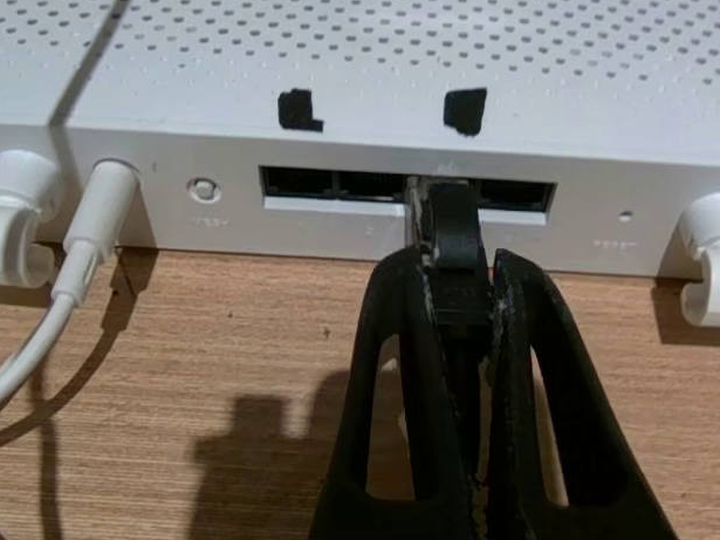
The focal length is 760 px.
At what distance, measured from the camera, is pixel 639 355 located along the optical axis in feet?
0.56

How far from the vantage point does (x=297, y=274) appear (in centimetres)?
18.4

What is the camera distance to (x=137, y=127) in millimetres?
154

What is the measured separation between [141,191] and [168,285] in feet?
0.08

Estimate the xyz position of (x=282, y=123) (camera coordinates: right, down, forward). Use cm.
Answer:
(-1.5, -2.9, 15.3)

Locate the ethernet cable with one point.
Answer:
(451, 236)

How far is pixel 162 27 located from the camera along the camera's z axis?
6.68 inches

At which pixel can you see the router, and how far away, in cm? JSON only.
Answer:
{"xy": [464, 2], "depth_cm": 17.4}

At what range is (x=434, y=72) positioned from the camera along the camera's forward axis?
0.532ft

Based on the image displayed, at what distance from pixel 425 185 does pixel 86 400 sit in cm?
8.6

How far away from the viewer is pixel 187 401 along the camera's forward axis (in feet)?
0.54

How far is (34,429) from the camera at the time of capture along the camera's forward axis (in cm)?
16.0

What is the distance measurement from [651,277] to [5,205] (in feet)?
0.47

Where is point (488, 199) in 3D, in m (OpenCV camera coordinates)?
(0.028, -0.015, 0.166)

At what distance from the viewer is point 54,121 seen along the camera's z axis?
0.15m
